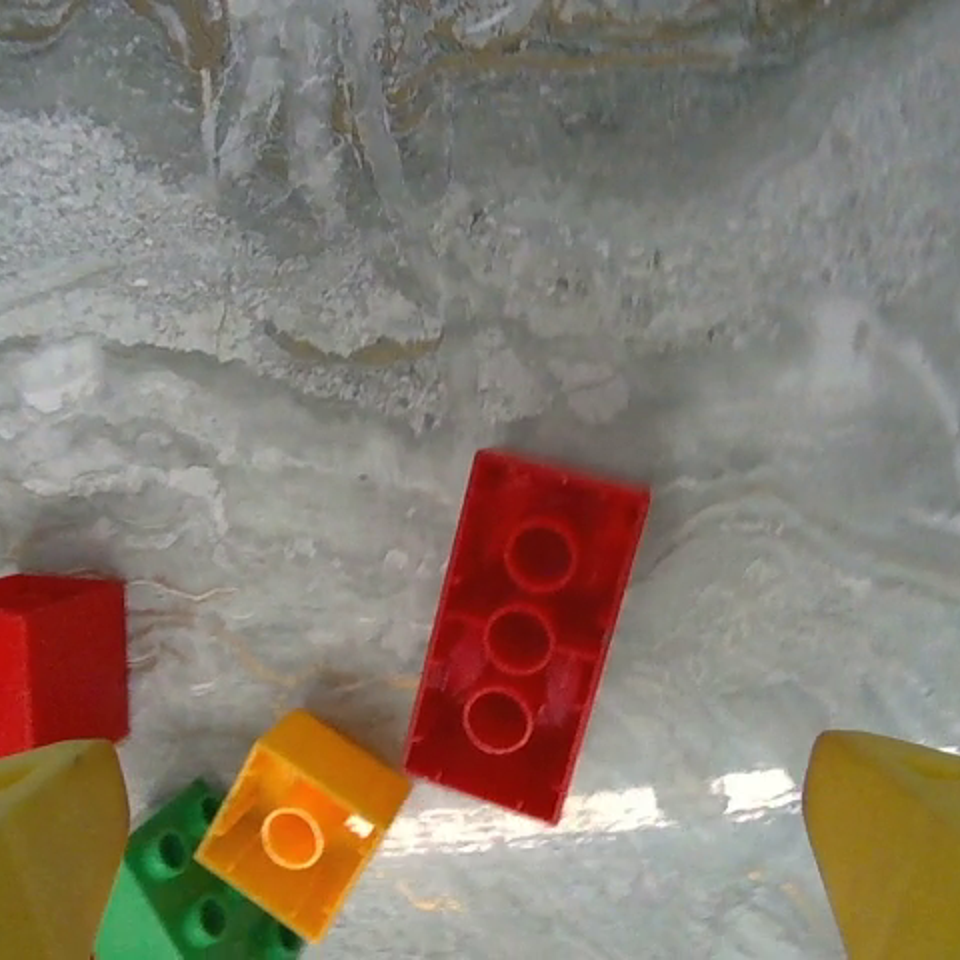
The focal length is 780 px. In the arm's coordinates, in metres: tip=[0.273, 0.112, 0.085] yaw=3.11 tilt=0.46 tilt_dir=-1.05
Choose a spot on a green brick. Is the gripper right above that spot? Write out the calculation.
Green brick: pixel (173, 881)
Going straight down, the gripper lands at: (537, 659)
Offset right in the image ≈ -0.075 m
Offset up in the image ≈ -0.049 m
Image right, in the arm's axes = (cos(yaw), sin(yaw)) = (cos(3.11), sin(3.11)) = (-1.000, 0.032)
Image up, in the arm's axes = (-sin(yaw), cos(yaw)) = (-0.032, -1.000)
Move = offset right × image right + offset up × image up = -0.075 × (-1.000, 0.032) + (-0.049) × (-0.032, -1.000) = (0.077, 0.047) m
New position = tip + move = (0.273, 0.112) + (0.077, 0.047) = (0.350, 0.159) m
Distance to move = √(0.077² + 0.047²) = 0.090 m
Lined up (within 0.02 m)? 0.090 ≥ 0.02, so no
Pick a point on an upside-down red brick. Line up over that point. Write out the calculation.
Upside-down red brick: pixel (527, 631)
Going straight down, the gripper lands at: (537, 659)
Offset right in the image ≈ -0.002 m
Offset up in the image ≈ 0.004 m
Image right, in the arm's axes = (cos(yaw), sin(yaw)) = (cos(3.11), sin(3.11)) = (-1.000, 0.032)
Image up, in the arm's axes = (-sin(yaw), cos(yaw)) = (-0.032, -1.000)
Move = offset right × image right + offset up × image up = -0.002 × (-1.000, 0.032) + 0.004 × (-0.032, -1.000) = (0.002, -0.004) m
New position = tip + move = (0.273, 0.112) + (0.002, -0.004) = (0.275, 0.108) m
Distance to move = √(0.002² + (-0.004)²) = 0.004 m
Lined up already (within 0.02 m)? 0.004 < 0.02, so yes
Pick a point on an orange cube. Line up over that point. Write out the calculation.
Orange cube: pixel (301, 821)
Going straight down, the gripper lands at: (537, 659)
Offset right in the image ≈ -0.051 m
Offset up in the image ≈ -0.039 m
Image right, in the arm's axes = (cos(yaw), sin(yaw)) = (cos(3.11), sin(3.11)) = (-1.000, 0.032)
Image up, in the arm's axes = (-sin(yaw), cos(yaw)) = (-0.032, -1.000)
Move = offset right × image right + offset up × image up = -0.051 × (-1.000, 0.032) + (-0.039) × (-0.032, -1.000) = (0.052, 0.037) m
New position = tip + move = (0.273, 0.112) + (0.052, 0.037) = (0.325, 0.149) m
Distance to move = √(0.052² + 0.037²) = 0.064 m
Lined up already (within 0.02 m)? 0.064 ≥ 0.02, so no
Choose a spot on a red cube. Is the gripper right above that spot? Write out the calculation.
Red cube: pixel (19, 671)
Going straight down, the gripper lands at: (537, 659)
Offset right in the image ≈ -0.103 m
Offset up in the image ≈ -0.004 m
Image right, in the arm's axes = (cos(yaw), sin(yaw)) = (cos(3.11), sin(3.11)) = (-1.000, 0.032)
Image up, in the arm's axes = (-sin(yaw), cos(yaw)) = (-0.032, -1.000)
Move = offset right × image right + offset up × image up = -0.103 × (-1.000, 0.032) + (-0.004) × (-0.032, -1.000) = (0.103, 0.001) m
New position = tip + move = (0.273, 0.112) + (0.103, 0.001) = (0.376, 0.113) m
Distance to move = √(0.103² + 0.001²) = 0.103 m
Lined up (within 0.02 m)? 0.103 ≥ 0.02, so no
